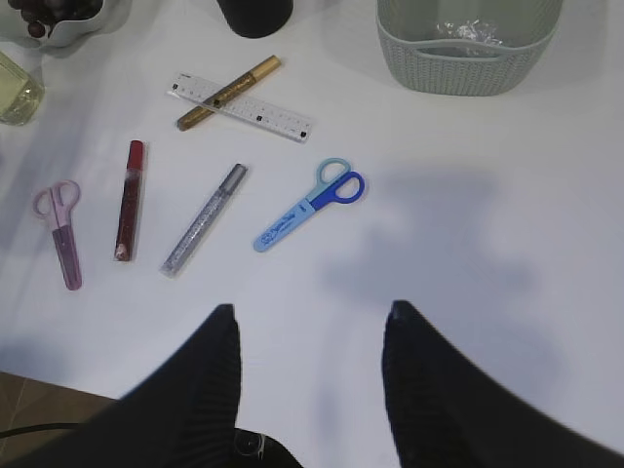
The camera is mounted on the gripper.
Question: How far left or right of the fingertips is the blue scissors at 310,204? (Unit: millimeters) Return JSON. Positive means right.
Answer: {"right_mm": 7}

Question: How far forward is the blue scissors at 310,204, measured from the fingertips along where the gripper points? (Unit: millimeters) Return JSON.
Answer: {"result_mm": 322}

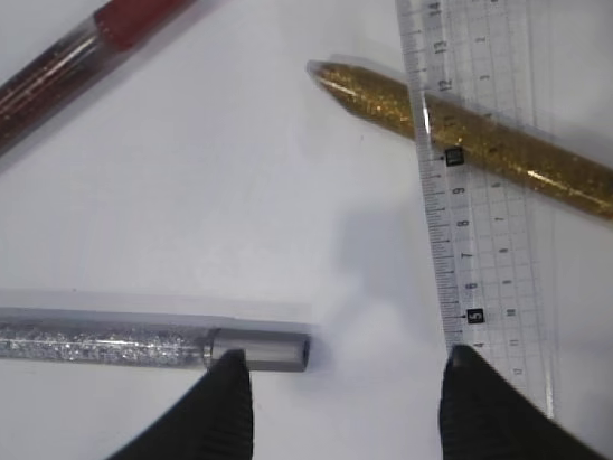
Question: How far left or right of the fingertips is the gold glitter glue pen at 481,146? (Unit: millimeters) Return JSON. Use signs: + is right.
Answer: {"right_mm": 41}

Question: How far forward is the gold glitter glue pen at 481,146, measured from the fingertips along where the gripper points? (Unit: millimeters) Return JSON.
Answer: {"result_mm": 55}

